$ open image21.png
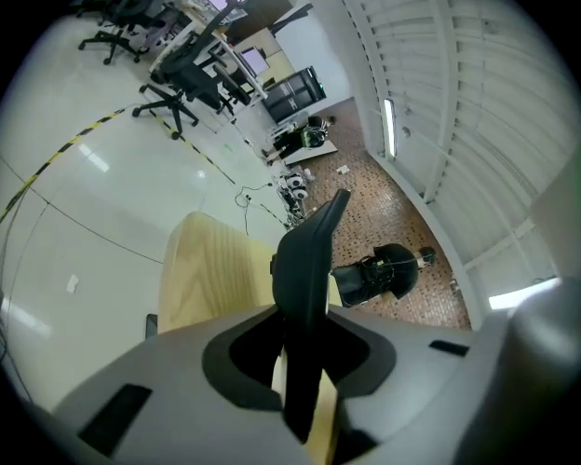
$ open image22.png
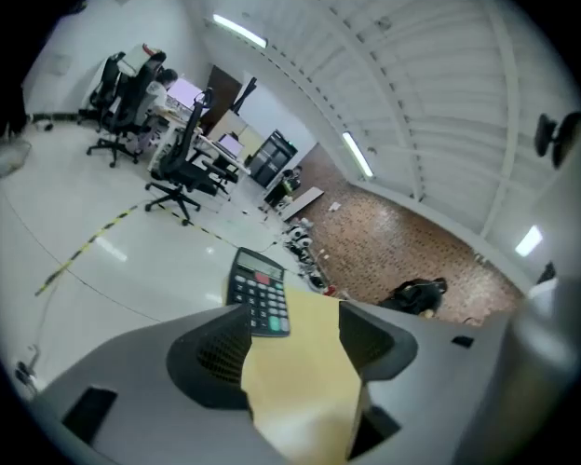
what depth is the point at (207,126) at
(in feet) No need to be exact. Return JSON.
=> {"value_ft": 14}
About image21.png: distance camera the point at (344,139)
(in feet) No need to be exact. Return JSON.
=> {"value_ft": 14}
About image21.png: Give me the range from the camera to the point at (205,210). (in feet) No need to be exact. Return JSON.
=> {"value_ft": 3}
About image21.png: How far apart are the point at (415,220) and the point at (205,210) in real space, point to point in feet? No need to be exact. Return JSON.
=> {"value_ft": 11}
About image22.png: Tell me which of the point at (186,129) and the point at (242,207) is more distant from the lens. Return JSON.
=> {"value": "point at (242,207)"}
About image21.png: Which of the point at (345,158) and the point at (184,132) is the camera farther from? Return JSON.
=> {"value": "point at (345,158)"}
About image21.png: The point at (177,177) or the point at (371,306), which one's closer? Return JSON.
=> {"value": "point at (177,177)"}
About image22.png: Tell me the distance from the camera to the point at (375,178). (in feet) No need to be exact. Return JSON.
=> {"value_ft": 12}
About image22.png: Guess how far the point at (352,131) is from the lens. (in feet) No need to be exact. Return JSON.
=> {"value_ft": 9}
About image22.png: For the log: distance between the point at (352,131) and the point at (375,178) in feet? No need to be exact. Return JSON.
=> {"value_ft": 5}
